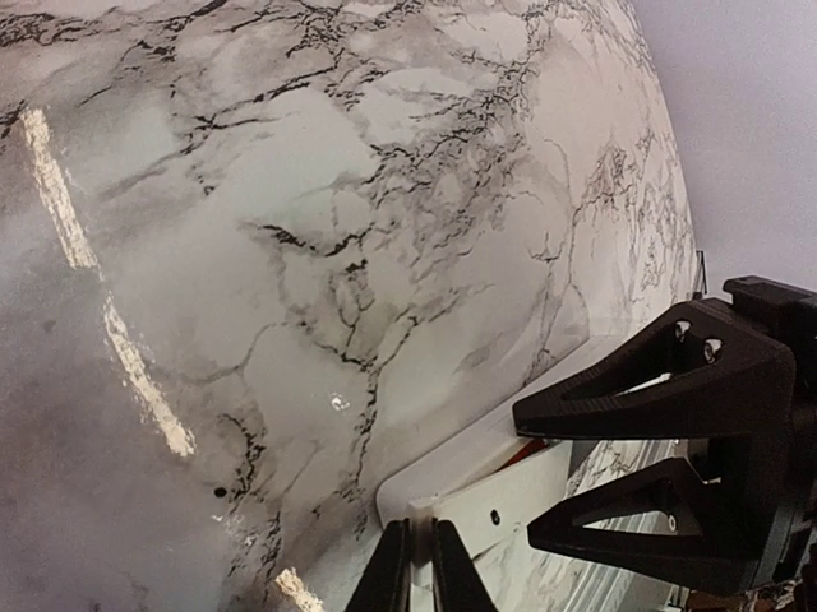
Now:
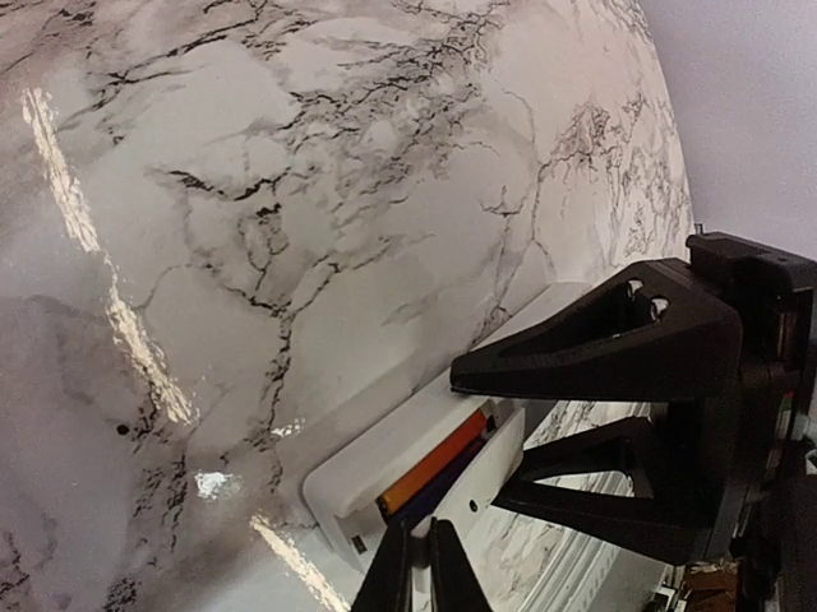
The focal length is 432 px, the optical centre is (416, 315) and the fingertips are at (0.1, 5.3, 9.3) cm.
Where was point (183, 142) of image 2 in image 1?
[274, 194]
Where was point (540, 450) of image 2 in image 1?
[588, 495]
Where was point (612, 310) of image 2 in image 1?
[660, 350]
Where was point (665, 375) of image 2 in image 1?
[720, 414]
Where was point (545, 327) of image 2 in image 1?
[600, 369]
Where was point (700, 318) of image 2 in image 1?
[756, 357]
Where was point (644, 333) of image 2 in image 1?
[702, 373]
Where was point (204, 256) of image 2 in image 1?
[299, 313]
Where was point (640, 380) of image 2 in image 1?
[696, 420]
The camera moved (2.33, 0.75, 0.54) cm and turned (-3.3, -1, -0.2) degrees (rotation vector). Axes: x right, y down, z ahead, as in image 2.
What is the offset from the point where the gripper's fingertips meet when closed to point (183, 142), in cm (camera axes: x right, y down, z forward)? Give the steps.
In image 1: (274, 194)
Lens distortion: too large to triangulate
Depth ≈ 8.3 cm
Right of the camera ≈ -5.3 cm
Down from the camera ≈ -3.9 cm
Offset = (right, down, depth) − fingertips = (-5.3, -3.9, 8.3) − (0.1, 5.3, 9.3) = (-5.4, -9.2, -1.0) cm
Would the fingertips close on that exact spot? no
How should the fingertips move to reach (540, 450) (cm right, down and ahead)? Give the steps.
In image 1: (588, 495)
Lens distortion: too large to triangulate
Depth ≈ 14.7 cm
Right of the camera ≈ 4.5 cm
Down from the camera ≈ 4.9 cm
Offset = (right, down, depth) − fingertips = (4.5, 4.9, 14.7) − (0.1, 5.3, 9.3) = (4.4, -0.4, 5.4) cm
Would the fingertips close on that exact spot? no
